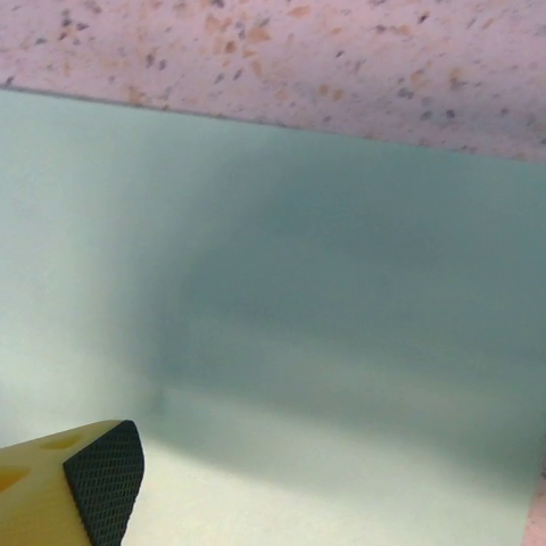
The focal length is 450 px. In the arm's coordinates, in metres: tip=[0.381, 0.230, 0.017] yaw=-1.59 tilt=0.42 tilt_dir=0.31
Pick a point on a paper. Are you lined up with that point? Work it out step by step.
Paper: pixel (328, 321)
Where the gripper would land: (351, 428)
Gap right in the image ≈ -0.005 m
Gap up in the image ≈ 0.025 m
Image right, in the arm's axes = (cos(yaw), sin(yaw)) = (cos(-1.59), sin(-1.59)) = (-0.019, -1.000)
Image up, in the arm's axes = (-sin(yaw), cos(yaw)) = (1.000, -0.019)
Move = gap right × image right + gap up × image up = -0.005 × (-0.019, -1.000) + 0.025 × (1.000, -0.019) = (0.025, 0.005) m
Target = tip + move = (0.381, 0.230) + (0.025, 0.005) = (0.406, 0.235) m
Length of the move = √(0.025² + 0.005²) = 0.025 m
Lined up (within 0.02 m)? 0.025 ≥ 0.02, so no
